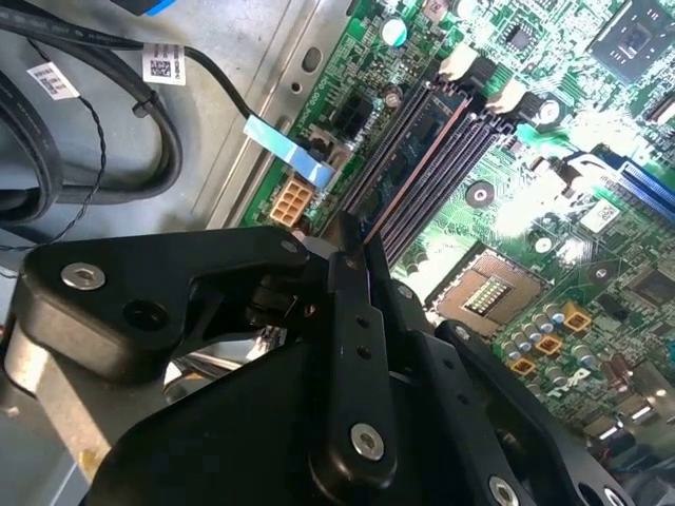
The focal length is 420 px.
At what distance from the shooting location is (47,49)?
0.15 meters

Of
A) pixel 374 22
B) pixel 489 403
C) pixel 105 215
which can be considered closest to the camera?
pixel 489 403

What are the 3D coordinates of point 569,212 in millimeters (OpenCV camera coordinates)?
(99, -17, 177)

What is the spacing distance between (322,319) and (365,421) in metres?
0.04

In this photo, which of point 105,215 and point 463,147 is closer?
point 463,147

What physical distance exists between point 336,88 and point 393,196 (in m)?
0.05

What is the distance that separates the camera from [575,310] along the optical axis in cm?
19.5

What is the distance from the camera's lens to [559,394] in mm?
237

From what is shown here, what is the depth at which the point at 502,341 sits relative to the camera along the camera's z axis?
0.21 meters

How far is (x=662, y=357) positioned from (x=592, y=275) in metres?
0.08

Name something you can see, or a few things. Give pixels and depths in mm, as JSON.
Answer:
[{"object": "thin green ram strip", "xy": [416, 158], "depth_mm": 158}]

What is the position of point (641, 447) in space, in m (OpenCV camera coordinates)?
(0.164, 0.105, 0.222)

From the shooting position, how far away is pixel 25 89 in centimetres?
16.3

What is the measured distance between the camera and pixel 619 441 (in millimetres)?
234

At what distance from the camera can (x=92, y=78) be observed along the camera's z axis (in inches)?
6.30

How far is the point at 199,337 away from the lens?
0.323ft

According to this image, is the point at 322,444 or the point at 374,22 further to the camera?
the point at 374,22

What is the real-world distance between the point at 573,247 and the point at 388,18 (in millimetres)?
126
